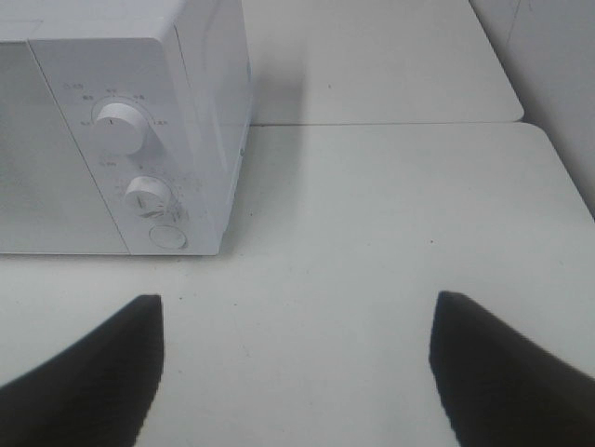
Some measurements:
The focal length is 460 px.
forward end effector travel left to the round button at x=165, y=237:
31.9 cm.
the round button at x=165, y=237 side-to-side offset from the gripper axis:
Left: 12.3 cm.
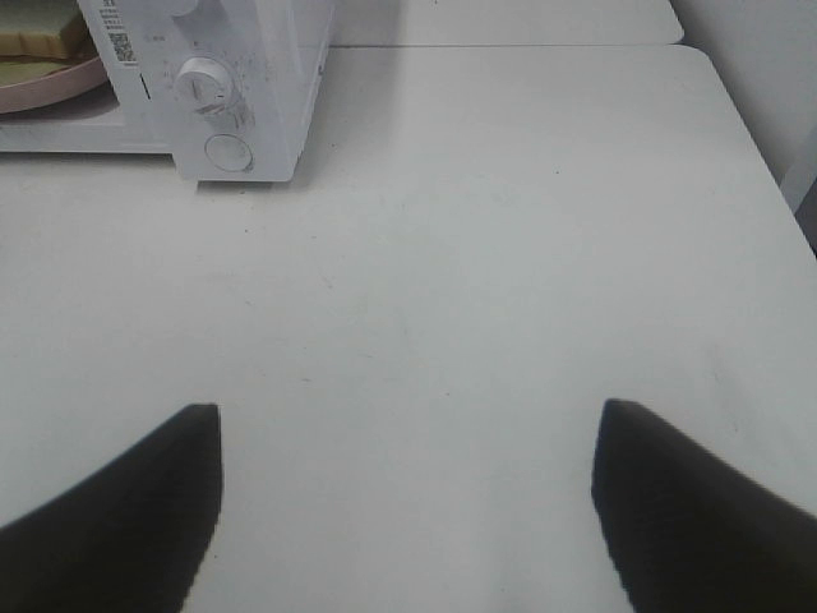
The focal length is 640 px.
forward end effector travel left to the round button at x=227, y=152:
40.9 cm.
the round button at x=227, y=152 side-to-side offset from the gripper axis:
Left: 13.4 cm.
